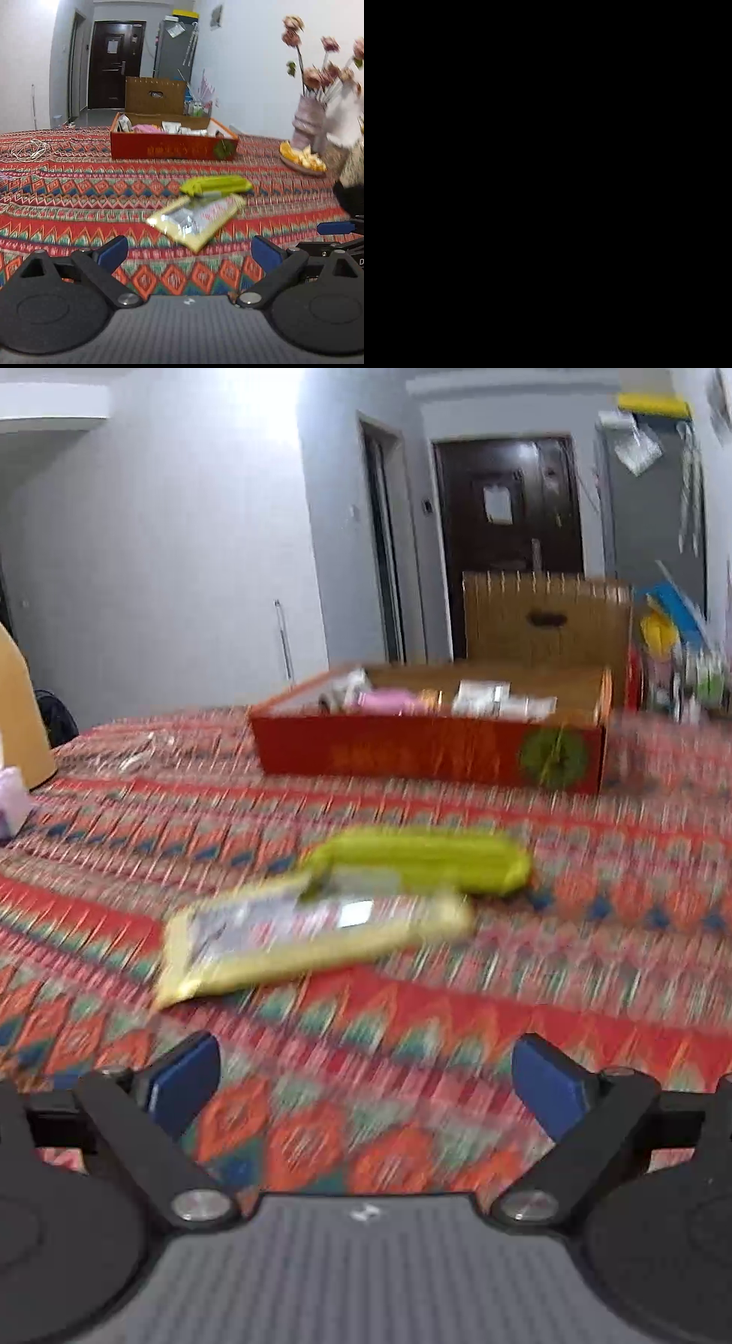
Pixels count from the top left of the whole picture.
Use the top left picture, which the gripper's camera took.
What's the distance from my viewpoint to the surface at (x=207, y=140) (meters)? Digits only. 0.51
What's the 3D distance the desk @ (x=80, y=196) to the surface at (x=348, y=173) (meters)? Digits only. 0.75
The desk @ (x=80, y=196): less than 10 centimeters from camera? Nope
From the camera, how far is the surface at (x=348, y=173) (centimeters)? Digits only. 53
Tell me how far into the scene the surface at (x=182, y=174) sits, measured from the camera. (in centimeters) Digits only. 46
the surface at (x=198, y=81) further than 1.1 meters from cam Yep
